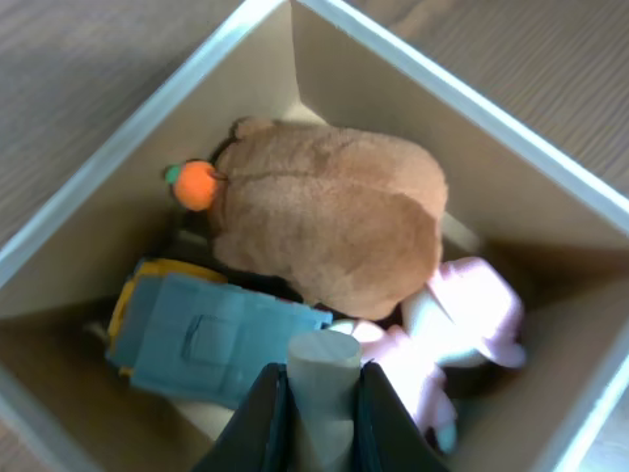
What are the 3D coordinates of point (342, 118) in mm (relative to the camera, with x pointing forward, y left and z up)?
(230, -15, 63)

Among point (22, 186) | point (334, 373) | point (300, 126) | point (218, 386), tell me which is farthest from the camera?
point (22, 186)

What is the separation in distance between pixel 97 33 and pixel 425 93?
229 millimetres

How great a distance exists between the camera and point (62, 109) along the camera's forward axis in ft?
0.866

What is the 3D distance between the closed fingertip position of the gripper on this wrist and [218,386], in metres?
0.077

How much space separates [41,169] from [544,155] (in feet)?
0.882

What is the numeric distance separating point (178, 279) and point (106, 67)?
185mm

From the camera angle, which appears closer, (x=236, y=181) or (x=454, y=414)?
(x=236, y=181)

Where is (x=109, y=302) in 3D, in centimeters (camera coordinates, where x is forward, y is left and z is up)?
(22.8, 11.0, -3.6)

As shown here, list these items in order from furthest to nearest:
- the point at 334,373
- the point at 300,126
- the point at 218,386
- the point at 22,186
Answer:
the point at 22,186 → the point at 300,126 → the point at 218,386 → the point at 334,373

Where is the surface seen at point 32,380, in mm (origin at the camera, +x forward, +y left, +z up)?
(148, 99, -51)

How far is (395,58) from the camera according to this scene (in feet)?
0.527

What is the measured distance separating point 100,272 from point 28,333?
38mm

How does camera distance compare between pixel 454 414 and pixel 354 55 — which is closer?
pixel 354 55

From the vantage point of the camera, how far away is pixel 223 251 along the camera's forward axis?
0.186 metres

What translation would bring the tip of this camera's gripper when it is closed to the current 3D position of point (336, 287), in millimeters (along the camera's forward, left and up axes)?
(80, -10, 13)

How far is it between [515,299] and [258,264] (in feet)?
0.367

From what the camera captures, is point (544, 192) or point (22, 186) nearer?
point (544, 192)

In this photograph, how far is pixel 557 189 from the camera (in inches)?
6.16

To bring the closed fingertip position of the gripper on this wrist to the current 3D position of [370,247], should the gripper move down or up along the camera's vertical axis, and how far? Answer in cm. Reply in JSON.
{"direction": "up", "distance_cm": 3.0}

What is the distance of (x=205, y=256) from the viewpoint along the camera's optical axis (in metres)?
0.241

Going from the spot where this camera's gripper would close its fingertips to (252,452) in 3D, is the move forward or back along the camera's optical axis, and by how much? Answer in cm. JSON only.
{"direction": "back", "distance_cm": 3.6}

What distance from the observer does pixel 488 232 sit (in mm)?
227

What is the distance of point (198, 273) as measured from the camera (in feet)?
0.625

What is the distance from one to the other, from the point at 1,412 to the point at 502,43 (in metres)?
0.320

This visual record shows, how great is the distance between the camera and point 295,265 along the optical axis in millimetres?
171

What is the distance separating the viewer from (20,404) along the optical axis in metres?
0.134
